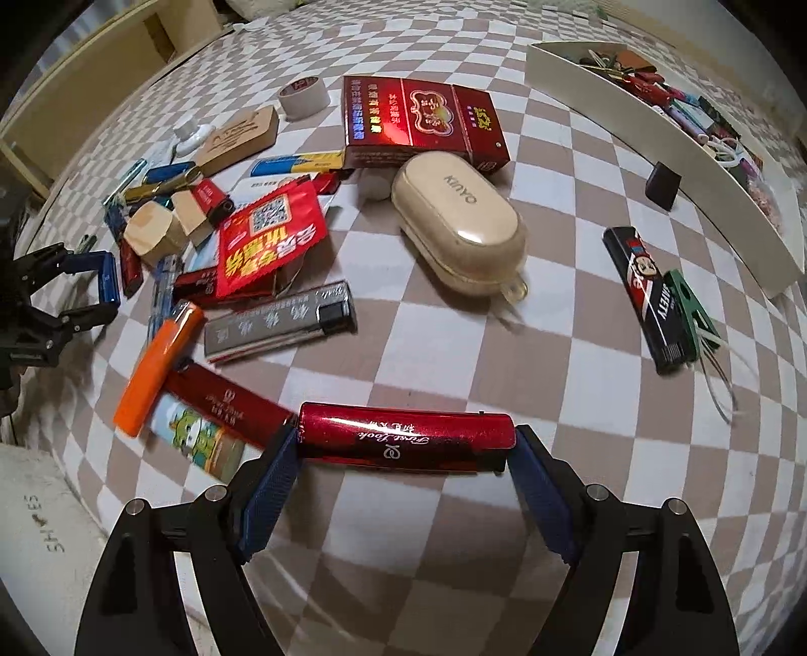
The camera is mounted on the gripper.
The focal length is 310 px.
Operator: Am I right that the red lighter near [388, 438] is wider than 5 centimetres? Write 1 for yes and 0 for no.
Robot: 0
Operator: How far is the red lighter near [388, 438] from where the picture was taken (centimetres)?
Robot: 10.5 centimetres
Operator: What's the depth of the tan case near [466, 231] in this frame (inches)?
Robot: 4.3 inches
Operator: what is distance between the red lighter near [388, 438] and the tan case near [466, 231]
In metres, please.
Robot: 0.080 metres
